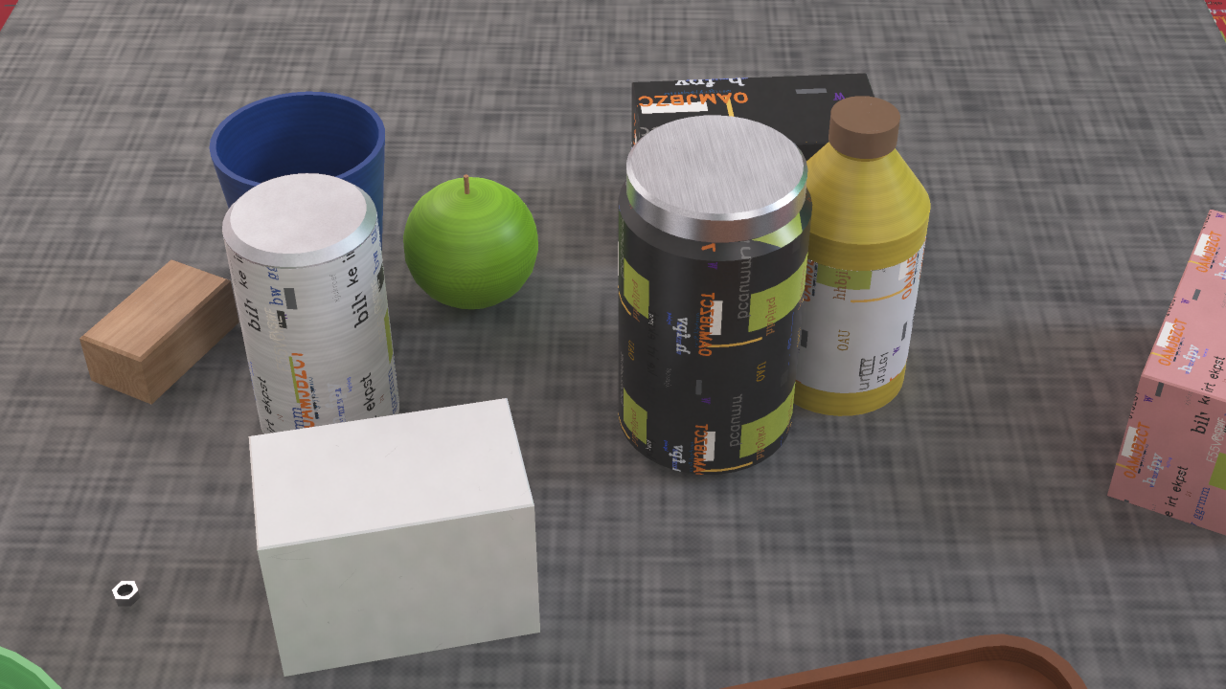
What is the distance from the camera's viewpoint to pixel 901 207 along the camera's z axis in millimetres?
722

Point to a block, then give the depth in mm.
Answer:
(160, 331), 787 mm

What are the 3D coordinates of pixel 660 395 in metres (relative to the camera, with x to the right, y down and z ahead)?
(0.021, 0.023, 0.725)

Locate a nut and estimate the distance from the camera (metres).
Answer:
[125,588], 0.703 metres

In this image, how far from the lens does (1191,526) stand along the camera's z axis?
2.401 ft

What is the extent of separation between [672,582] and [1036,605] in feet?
0.508

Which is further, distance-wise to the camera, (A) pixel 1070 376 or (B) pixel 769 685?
(A) pixel 1070 376

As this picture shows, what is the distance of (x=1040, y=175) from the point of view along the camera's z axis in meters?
0.936

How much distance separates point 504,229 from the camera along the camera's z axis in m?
0.809

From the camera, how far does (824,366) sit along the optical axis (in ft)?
2.518

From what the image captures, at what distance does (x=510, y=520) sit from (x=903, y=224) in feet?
0.733

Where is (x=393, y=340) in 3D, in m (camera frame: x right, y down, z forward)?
(-0.111, -0.002, 0.828)

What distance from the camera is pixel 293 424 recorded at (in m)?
0.745

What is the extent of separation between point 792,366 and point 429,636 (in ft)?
0.659

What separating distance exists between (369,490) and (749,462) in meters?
0.191

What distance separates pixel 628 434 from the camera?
762 millimetres

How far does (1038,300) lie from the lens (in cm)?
85.1

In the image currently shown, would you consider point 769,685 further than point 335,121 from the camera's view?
No

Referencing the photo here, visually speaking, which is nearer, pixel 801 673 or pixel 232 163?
pixel 801 673
